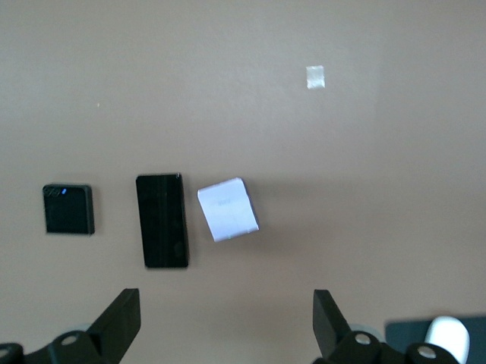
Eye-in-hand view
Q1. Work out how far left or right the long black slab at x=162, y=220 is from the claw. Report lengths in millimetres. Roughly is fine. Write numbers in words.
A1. Left by one hundred twenty-two millimetres.

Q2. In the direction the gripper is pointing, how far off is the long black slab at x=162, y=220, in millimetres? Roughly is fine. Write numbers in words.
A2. Three hundred millimetres.

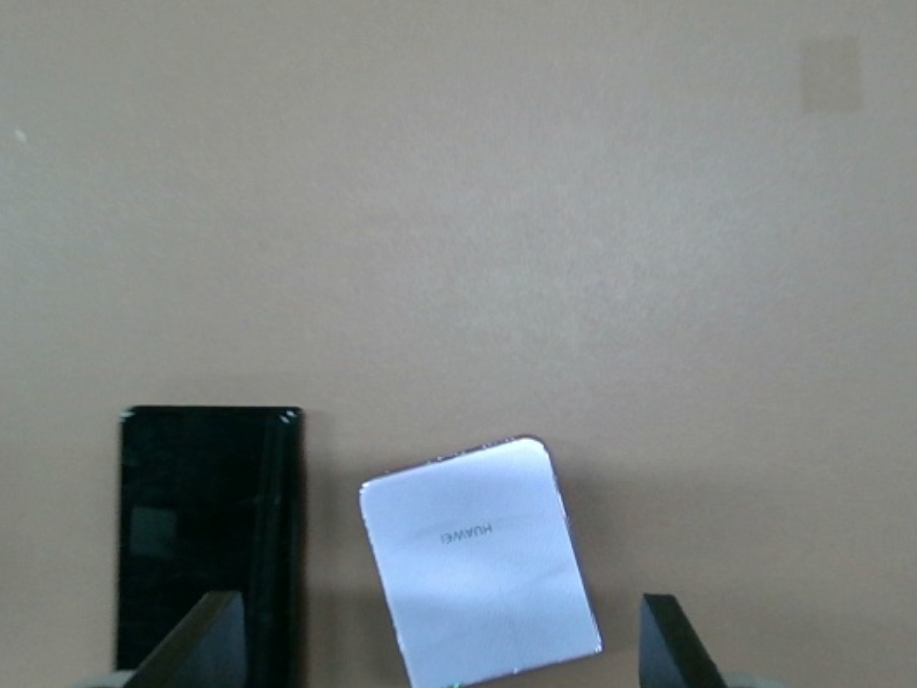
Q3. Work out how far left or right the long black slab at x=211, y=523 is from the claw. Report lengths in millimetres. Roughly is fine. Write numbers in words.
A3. Left by ninety-six millimetres.

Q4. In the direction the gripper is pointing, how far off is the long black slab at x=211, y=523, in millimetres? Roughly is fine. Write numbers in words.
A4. Ninety-four millimetres.

